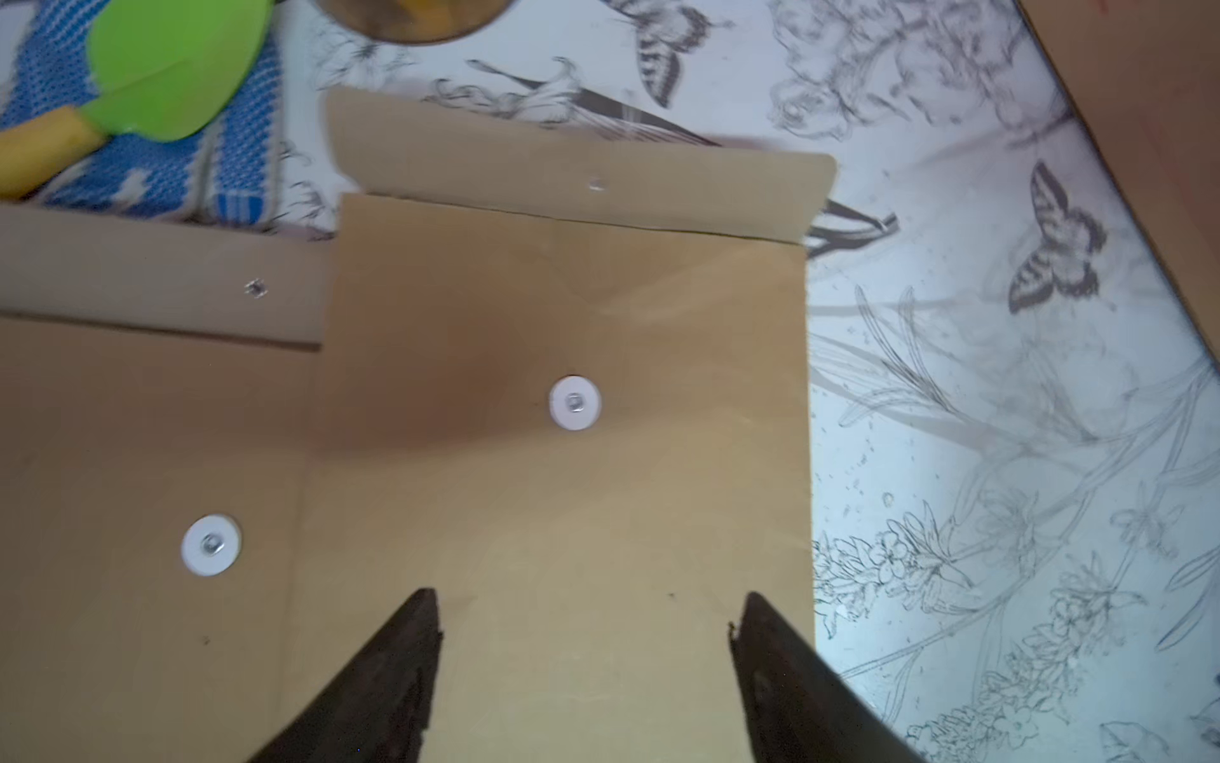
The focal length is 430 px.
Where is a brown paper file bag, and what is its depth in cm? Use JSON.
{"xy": [591, 544], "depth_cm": 20.6}
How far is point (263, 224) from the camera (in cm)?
20.9
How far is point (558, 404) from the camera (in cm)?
20.8
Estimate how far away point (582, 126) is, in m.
0.232
